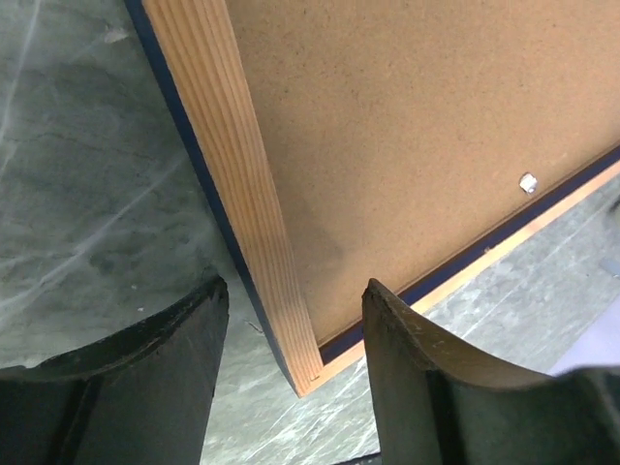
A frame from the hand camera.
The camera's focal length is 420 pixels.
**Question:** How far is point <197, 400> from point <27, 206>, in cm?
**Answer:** around 6.4 centimetres

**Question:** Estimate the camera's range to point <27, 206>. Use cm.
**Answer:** around 9.9 centimetres

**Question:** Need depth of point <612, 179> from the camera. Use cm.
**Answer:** around 32.5 centimetres

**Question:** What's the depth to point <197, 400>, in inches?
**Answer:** around 4.3 inches

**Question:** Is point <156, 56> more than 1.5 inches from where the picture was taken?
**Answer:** yes

